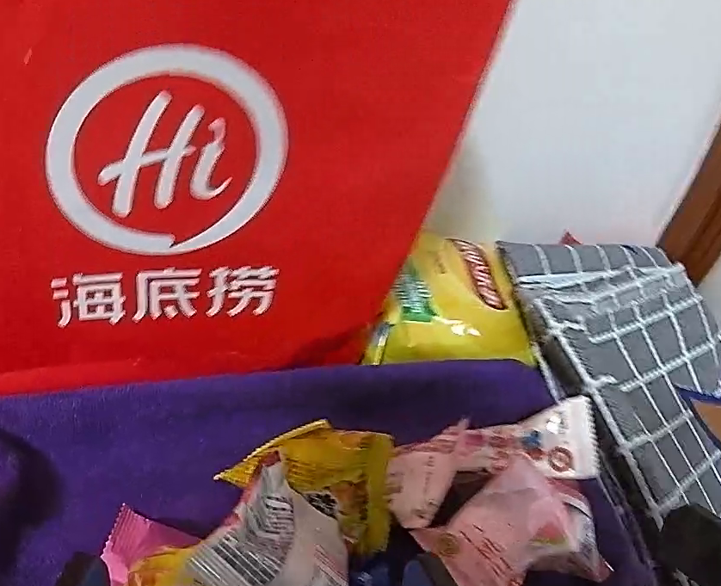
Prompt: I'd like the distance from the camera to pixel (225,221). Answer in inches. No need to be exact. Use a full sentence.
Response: Looking through the camera, pixel (225,221) is about 8 inches away.

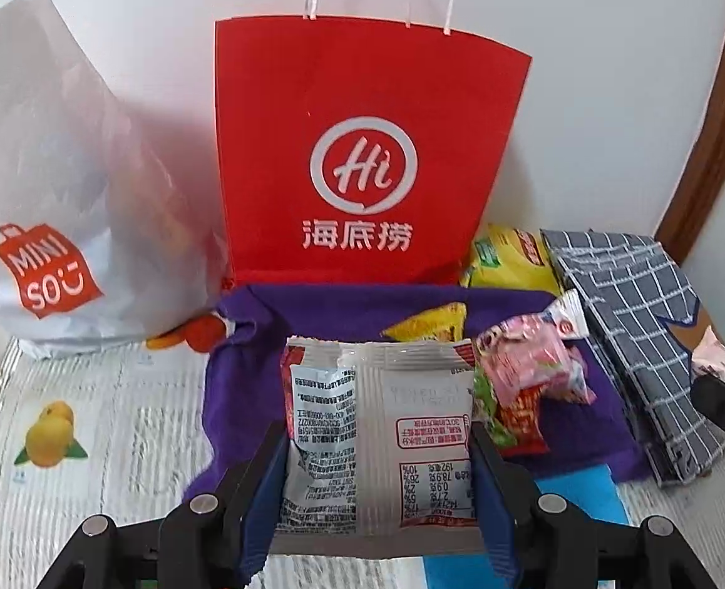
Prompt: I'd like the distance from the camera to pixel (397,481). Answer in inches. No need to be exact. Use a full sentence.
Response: Looking through the camera, pixel (397,481) is about 4 inches away.

